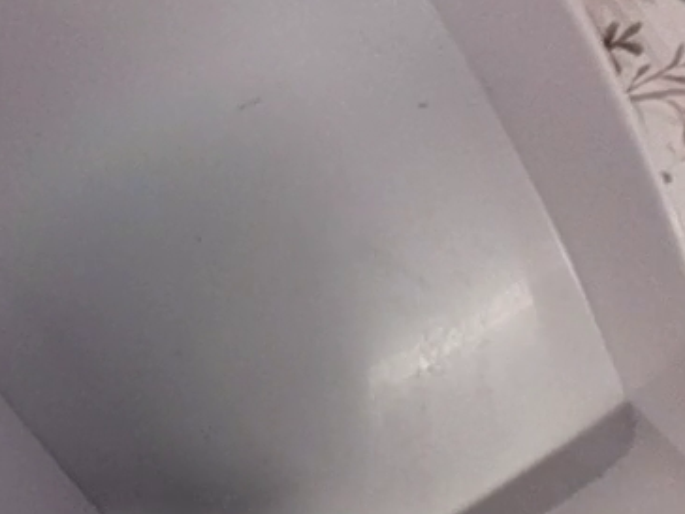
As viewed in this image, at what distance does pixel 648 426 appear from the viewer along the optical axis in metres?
0.12

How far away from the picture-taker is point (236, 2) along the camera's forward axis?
0.315ft

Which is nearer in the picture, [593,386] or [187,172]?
[187,172]

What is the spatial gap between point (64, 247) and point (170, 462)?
4.2 centimetres

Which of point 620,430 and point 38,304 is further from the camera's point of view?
point 620,430

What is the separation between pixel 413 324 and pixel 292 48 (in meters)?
0.05

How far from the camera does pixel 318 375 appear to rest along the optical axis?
0.359 feet

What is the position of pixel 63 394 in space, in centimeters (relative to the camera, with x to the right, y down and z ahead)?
(-4.8, 2.3, 10.2)

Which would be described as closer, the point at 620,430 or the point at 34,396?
the point at 34,396

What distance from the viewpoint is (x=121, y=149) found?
0.10 m

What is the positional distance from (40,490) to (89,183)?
54 millimetres

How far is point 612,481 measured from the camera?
0.406 ft

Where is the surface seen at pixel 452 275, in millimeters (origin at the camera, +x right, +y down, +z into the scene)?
(19, 3, 111)

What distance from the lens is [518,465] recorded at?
0.398 feet

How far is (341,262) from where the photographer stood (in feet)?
0.35

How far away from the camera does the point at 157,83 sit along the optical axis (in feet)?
0.32

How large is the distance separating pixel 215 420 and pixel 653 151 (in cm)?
9.7

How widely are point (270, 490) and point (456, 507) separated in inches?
1.49

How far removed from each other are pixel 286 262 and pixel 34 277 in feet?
0.14

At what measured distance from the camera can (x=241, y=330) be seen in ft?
0.35

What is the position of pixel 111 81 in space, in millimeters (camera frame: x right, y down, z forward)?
(-36, -28, 95)
